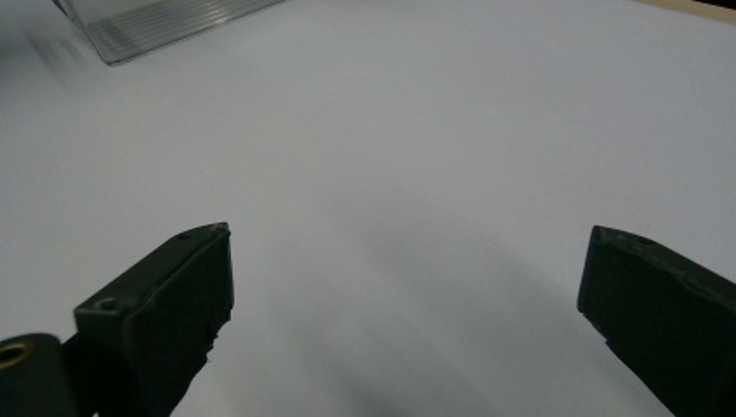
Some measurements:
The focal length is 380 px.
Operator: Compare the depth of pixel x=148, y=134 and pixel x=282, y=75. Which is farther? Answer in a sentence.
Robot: Given pixel x=148, y=134 and pixel x=282, y=75, the farther one from the lens is pixel x=282, y=75.
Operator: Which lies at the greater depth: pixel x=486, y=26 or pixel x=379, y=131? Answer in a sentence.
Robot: In terms of distance to the camera, between pixel x=486, y=26 and pixel x=379, y=131 the larger belongs to pixel x=486, y=26.
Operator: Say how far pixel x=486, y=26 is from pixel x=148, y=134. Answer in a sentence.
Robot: A straight line from pixel x=486, y=26 to pixel x=148, y=134 would be 26.9 centimetres long.
